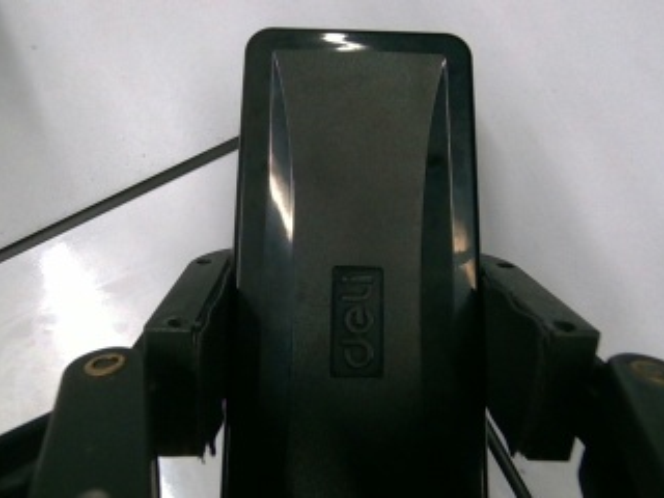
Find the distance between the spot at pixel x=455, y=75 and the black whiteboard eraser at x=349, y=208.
3.3 cm.
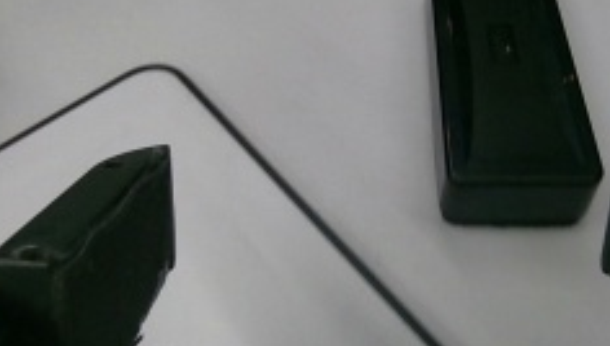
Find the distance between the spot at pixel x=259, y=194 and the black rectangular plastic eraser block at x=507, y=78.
9.8 cm.
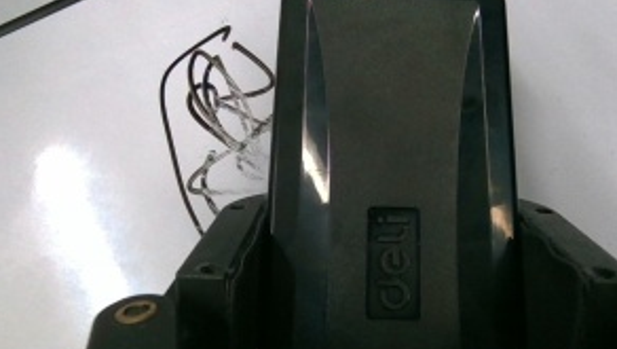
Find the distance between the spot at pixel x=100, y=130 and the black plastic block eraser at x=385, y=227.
8.9 cm.
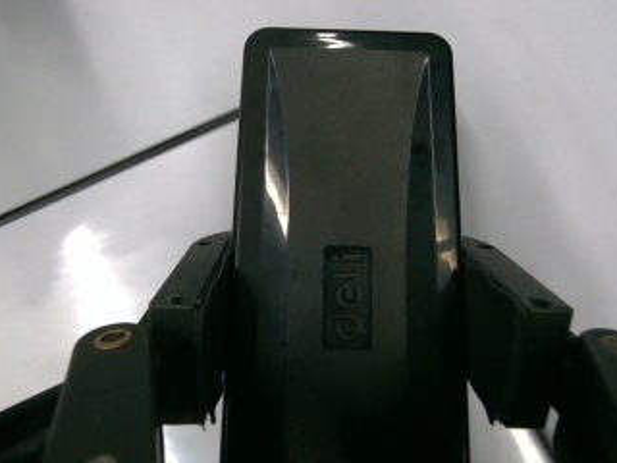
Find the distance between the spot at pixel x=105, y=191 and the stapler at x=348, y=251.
8.1 cm.
